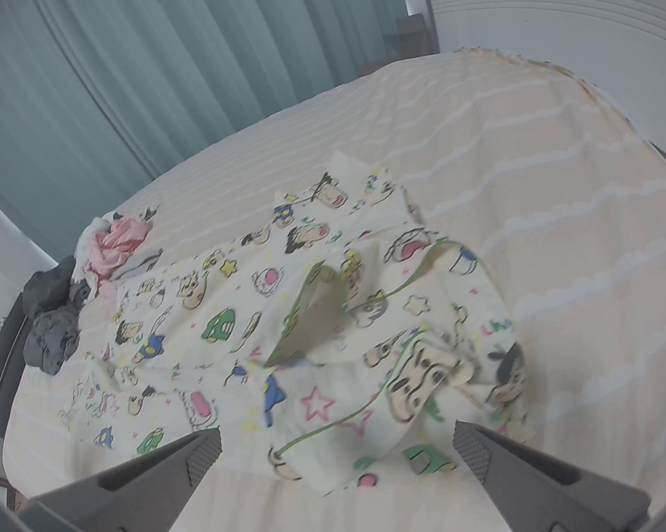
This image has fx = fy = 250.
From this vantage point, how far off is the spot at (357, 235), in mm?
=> roughly 237 mm
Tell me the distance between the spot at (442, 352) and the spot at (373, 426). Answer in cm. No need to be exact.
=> roughly 6 cm
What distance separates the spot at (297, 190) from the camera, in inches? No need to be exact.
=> roughly 17 in
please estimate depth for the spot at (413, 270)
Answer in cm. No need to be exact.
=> roughly 24 cm
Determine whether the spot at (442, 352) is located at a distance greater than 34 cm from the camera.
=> no
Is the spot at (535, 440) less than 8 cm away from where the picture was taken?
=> no
